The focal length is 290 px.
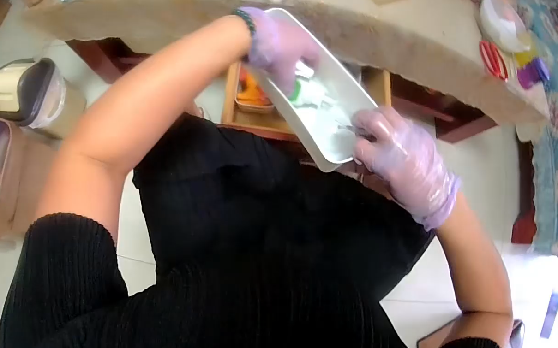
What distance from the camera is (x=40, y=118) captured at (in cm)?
58.5

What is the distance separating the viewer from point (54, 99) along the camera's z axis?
625mm

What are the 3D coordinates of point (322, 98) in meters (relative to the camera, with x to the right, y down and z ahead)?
(0.064, -0.104, 0.383)

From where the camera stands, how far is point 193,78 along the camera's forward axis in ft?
0.795

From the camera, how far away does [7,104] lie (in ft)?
1.633

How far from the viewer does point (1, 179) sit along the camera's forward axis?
1.490 feet

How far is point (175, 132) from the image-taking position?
15.73 inches

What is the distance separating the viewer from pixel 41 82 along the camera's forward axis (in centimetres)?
56.8

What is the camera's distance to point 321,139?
385mm

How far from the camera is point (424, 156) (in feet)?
0.882
